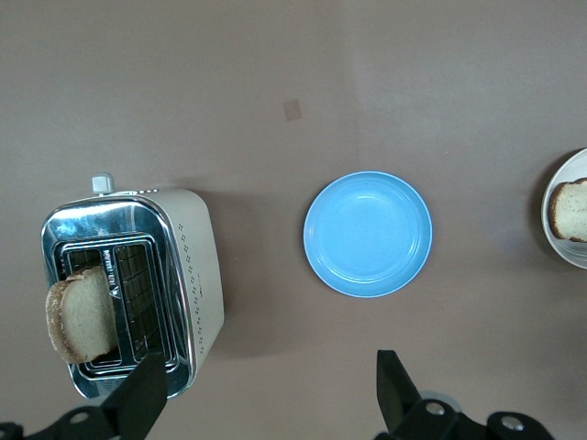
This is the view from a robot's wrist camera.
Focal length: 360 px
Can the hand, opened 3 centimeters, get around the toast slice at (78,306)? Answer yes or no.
No
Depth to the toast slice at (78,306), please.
37.7 centimeters
